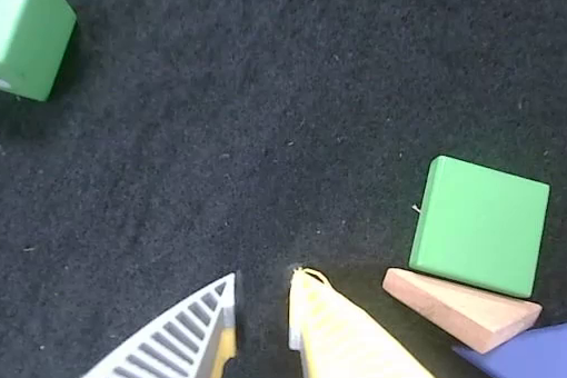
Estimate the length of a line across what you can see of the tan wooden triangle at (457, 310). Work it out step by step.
Real size ≈ 1.5 cm
Endpoints: (452, 335), (464, 286)
Size in pixels = √((464 - 452)² + (335 - 286)²) = 50 px
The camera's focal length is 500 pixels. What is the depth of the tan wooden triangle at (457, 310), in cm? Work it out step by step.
Distance = focal length · real size / size in pixels = 500 · 1.5 / 50 = 15.0 cm
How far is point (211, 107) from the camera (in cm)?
15.4
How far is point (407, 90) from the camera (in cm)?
15.6
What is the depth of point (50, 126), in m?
0.151
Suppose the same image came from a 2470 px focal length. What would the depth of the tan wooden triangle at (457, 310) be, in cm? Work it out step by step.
Distance = focal length · real size / size in pixels = 2470 · 1.5 / 50 = 74.1 cm
